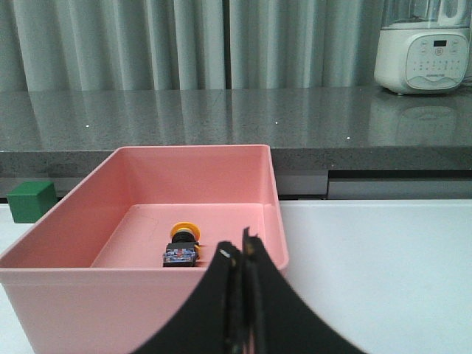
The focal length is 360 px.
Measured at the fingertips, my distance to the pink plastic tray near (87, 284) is 21.6 centimetres.
